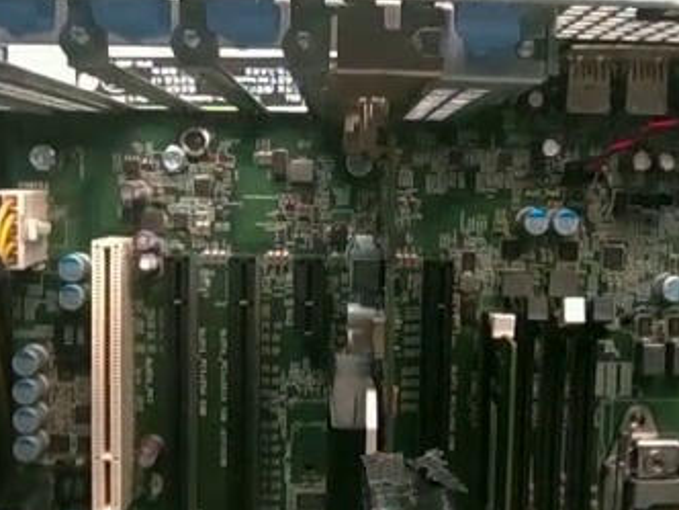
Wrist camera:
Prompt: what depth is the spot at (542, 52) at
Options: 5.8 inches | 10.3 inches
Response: 5.8 inches

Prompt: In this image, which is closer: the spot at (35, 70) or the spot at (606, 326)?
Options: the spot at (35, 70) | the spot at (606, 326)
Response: the spot at (35, 70)

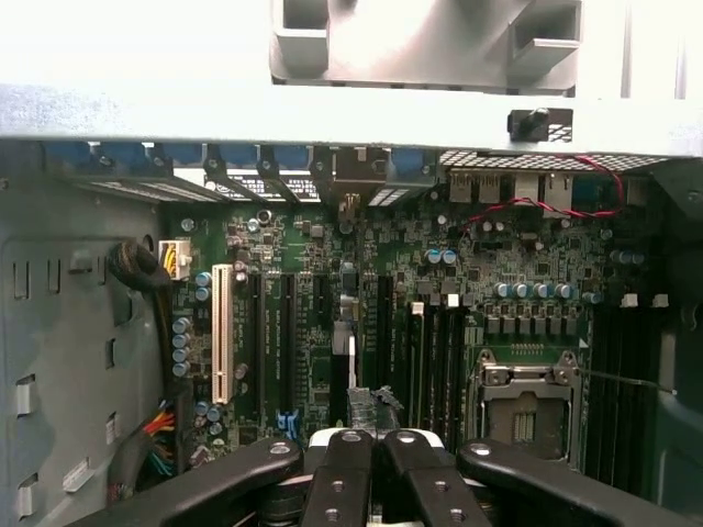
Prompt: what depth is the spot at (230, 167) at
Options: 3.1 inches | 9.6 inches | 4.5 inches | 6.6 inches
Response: 6.6 inches

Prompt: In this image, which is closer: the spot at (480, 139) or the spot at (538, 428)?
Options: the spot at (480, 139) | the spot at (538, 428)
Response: the spot at (480, 139)

